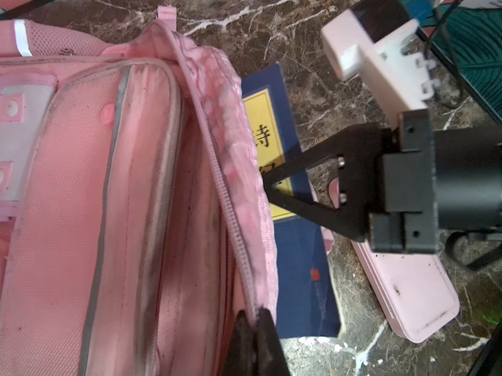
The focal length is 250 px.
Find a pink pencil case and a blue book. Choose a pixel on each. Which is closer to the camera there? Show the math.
Pink pencil case: at (412, 287), depth ≈ 30.4 cm
Blue book: at (274, 136), depth ≈ 19.0 cm
Comparison: 19.0 < 30.4
Closer to the camera: blue book
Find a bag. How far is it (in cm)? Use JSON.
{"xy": [88, 140], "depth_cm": 18.4}
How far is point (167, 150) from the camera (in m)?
0.151
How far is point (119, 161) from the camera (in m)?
0.165
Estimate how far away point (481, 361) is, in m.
0.329
